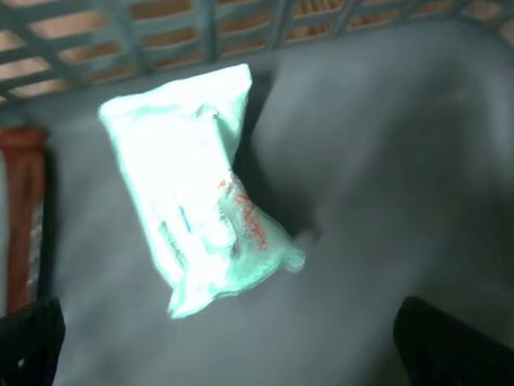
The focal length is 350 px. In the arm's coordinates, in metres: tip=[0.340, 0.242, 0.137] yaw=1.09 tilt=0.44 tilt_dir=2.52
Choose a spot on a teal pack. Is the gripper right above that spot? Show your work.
Teal pack: pixel (221, 246)
Spot straight below the gripper: (215, 257)
Gap right in the image: about 0.003 m
Gap up in the image: about 0.006 m
Image right, in the arm's axes = (cos(yaw), sin(yaw)) = (cos(1.09), sin(1.09)) = (0.462, 0.887)
Image up, in the arm's axes = (-sin(yaw), cos(yaw)) = (-0.887, 0.462)
Move = gap right * image right + gap up * image up = 0.003 * (0.462, 0.887) + 0.006 * (-0.887, 0.462) = (-0.004, 0.005) m
New position = tip + move = (0.340, 0.242) + (-0.004, 0.005) = (0.336, 0.247) m
Length of the move = sqrt((-0.004)^2 + 0.005^2) = 0.006 m
Lined up (within 0.02 m)? 0.006 < 0.02, so yes
